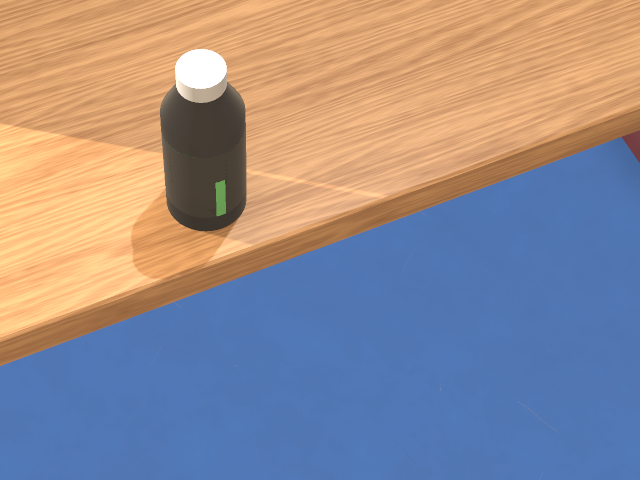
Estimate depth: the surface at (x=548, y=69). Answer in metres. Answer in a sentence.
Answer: Looking through the camera, the surface at (x=548, y=69) is about 1.228 m away.
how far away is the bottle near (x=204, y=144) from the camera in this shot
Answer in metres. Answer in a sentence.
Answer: The bottle near (x=204, y=144) sits 1.071 m from the camera.
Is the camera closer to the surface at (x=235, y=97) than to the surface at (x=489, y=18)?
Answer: yep
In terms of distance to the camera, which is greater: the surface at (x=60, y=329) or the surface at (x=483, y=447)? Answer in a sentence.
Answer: Between the surface at (x=60, y=329) and the surface at (x=483, y=447), the greater distance from the camera belongs to the surface at (x=483, y=447).
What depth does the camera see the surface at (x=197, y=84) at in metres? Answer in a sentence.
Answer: The camera sees the surface at (x=197, y=84) at a depth of 1.046 m.
